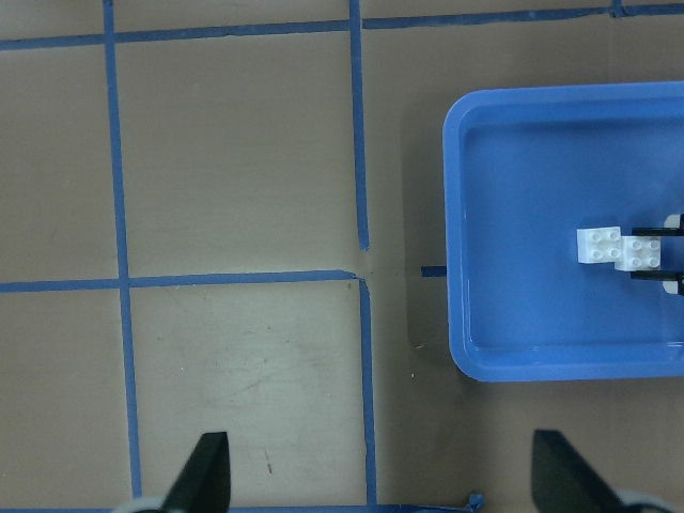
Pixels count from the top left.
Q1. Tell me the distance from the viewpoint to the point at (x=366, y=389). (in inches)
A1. 19.5 in

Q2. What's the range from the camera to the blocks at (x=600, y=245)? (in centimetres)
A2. 45.7 cm

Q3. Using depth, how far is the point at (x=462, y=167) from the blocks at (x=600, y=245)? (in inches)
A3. 5.7 in

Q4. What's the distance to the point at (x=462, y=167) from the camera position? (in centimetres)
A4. 47.5 cm

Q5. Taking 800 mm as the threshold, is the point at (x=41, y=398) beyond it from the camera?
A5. no

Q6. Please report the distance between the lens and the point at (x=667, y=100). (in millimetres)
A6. 443 mm

